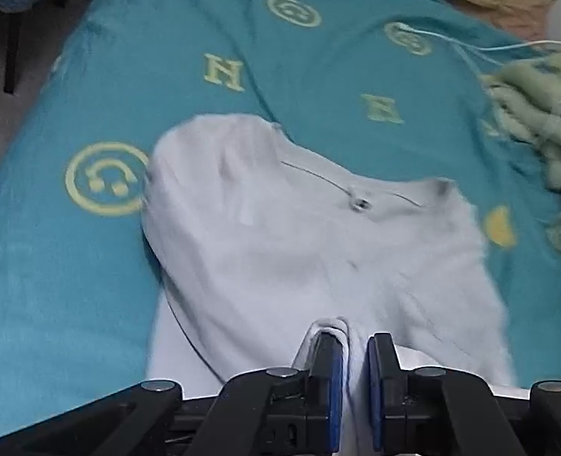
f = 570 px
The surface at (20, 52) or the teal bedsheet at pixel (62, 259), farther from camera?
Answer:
the surface at (20, 52)
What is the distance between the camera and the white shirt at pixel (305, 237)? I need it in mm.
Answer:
428 mm
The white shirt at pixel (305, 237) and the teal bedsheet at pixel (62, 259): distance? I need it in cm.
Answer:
18.1 cm
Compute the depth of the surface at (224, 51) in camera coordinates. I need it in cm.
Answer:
60.5 cm
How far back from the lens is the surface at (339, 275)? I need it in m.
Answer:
0.412 m
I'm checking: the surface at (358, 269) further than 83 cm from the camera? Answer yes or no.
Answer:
no
